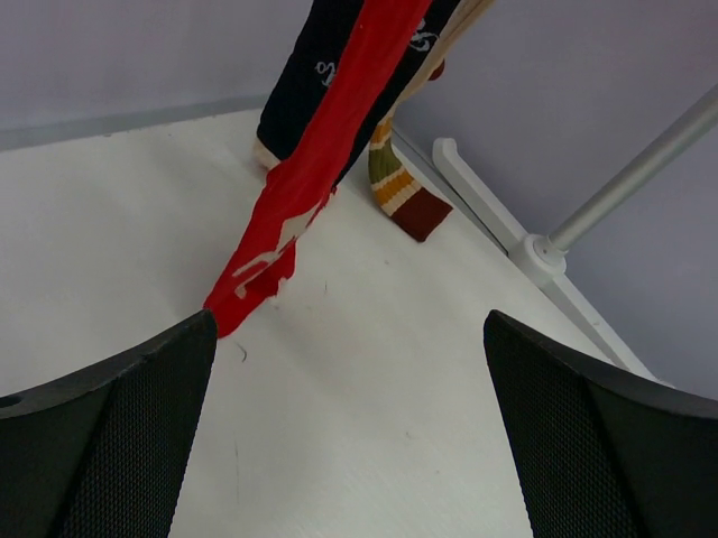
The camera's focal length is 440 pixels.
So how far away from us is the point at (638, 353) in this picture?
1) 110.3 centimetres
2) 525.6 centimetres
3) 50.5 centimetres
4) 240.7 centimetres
3
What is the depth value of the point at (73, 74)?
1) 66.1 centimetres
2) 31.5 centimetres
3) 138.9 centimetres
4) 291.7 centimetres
2
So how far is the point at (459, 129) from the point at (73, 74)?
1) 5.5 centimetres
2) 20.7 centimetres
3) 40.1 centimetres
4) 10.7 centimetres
3
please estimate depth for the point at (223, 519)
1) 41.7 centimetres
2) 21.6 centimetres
2
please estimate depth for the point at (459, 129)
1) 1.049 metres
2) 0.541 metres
2
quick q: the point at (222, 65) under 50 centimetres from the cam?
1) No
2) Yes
2
